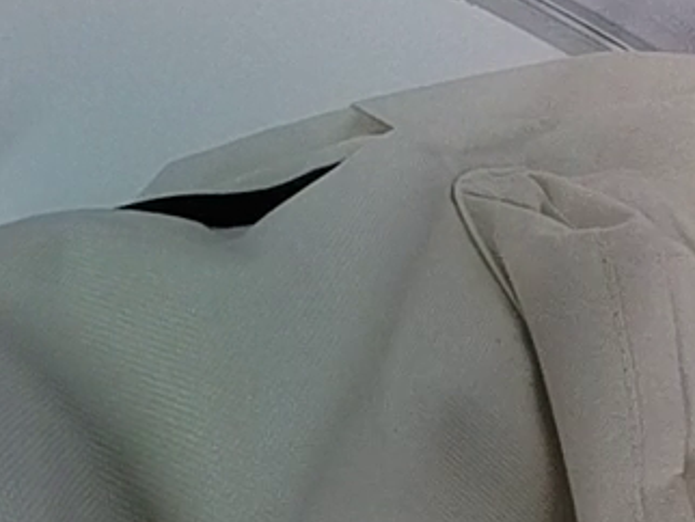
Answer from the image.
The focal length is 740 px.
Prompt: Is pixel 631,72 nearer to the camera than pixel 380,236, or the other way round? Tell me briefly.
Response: The closer one is pixel 380,236.

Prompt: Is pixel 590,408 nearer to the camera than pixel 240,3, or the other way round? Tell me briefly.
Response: The closer one is pixel 590,408.

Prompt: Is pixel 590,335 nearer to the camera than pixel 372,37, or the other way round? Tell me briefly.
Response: The closer one is pixel 590,335.

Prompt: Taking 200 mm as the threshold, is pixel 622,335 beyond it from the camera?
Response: yes

